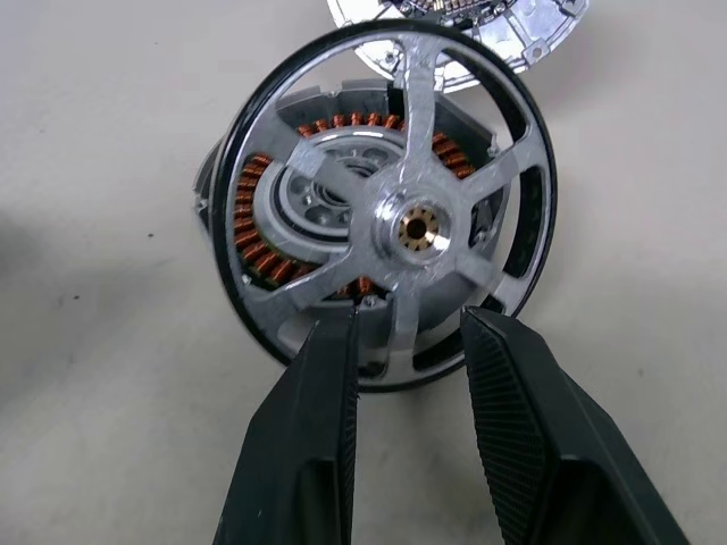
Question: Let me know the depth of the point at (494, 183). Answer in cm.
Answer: The camera sees the point at (494, 183) at a depth of 10.2 centimetres.

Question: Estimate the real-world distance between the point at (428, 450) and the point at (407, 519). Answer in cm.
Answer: The straight-line distance between the point at (428, 450) and the point at (407, 519) is 1.7 centimetres.

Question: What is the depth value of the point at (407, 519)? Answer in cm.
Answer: The range from the camera to the point at (407, 519) is 10.5 centimetres.

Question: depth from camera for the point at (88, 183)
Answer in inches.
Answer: The camera is separated from the point at (88, 183) by 7.4 inches.

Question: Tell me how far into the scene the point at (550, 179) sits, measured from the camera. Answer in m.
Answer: From the lens, the point at (550, 179) is about 0.109 metres away.

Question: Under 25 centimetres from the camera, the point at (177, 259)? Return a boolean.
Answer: True

